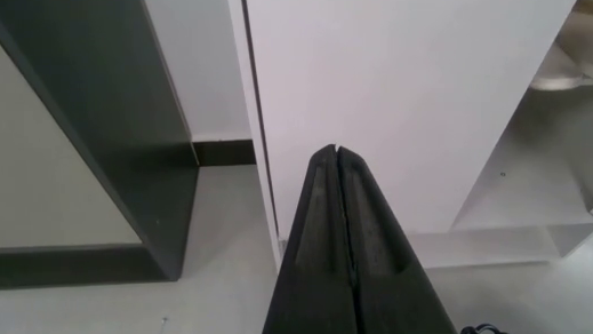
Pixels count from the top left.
Let me know the depth of the point at (x=128, y=172). (Unit: meters) No need to be exact. Number only.
0.41
Is the point at (x=53, y=191) at a shallower depth than the point at (x=498, y=32)? (Y/N)
N
For the log: distance between the point at (x=53, y=191) and the point at (x=46, y=7) in meters? No need to be exact. Number only.
0.17
Would you say the point at (x=39, y=98) sits under 0.1 m away from the camera? (Y/N)
N
What's farther from the viewpoint: the point at (x=46, y=7) or the point at (x=224, y=293)?
point at (x=224, y=293)
Give the depth of the point at (x=448, y=215) relative to the camera. (Unit: meters) No need to be exact. Number only.
0.43
